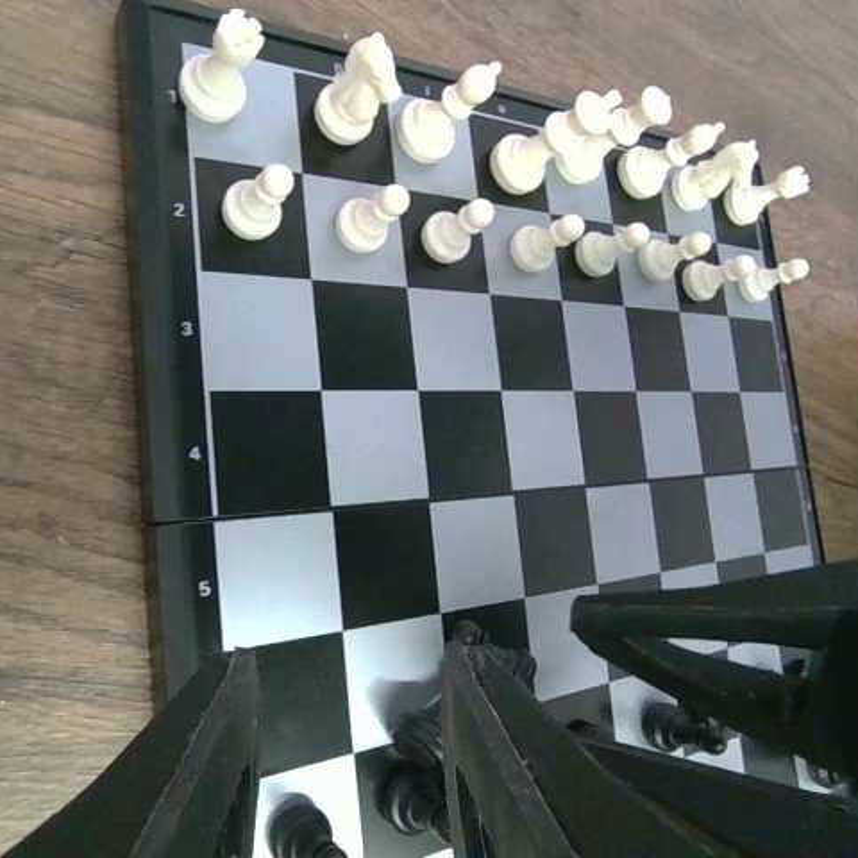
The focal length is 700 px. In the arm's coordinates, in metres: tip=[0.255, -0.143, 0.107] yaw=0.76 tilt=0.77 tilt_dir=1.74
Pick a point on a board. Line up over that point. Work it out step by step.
Board: pixel (399, 445)
Spot straight below the gripper: (188, 637)
Error right in the picture ≈ 0.059 m
Error up in the picture ≈ 0.050 m
Picture right, in the arm's axes = (cos(yaw), sin(yaw)) = (cos(0.76), sin(0.76)) = (0.725, 0.689)
Picture up, in the arm's axes = (-sin(yaw), cos(yaw)) = (-0.689, 0.725)
Move = error right × picture right + error up × picture up = 0.059 × (0.725, 0.689) + 0.050 × (-0.689, 0.725) = (0.008, 0.077) m
Target = tip + move = (0.255, -0.143) + (0.008, 0.077) = (0.263, -0.066) m
Distance to move = √(0.008² + 0.077²) = 0.077 m
Lined up before the move (within 0.02 m)? 0.077 ≥ 0.02, so no
